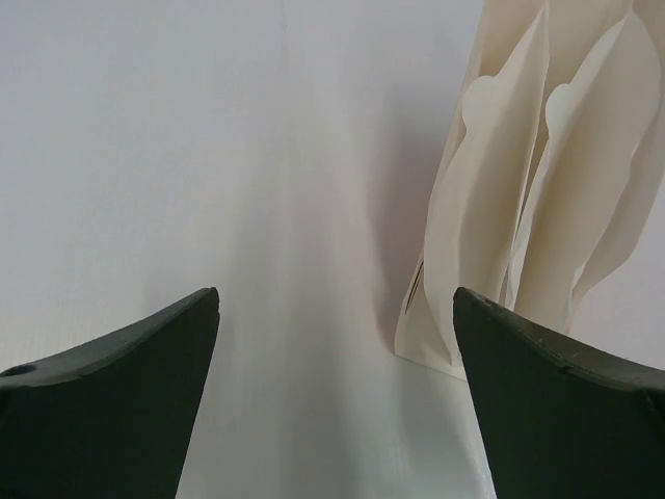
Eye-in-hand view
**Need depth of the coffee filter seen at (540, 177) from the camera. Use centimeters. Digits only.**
13.4

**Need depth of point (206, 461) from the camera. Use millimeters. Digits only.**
178

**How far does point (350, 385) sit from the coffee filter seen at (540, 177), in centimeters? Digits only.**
12.0

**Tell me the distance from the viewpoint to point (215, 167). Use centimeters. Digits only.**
25.7

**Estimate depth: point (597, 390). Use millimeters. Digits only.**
67

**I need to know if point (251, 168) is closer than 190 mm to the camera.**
no

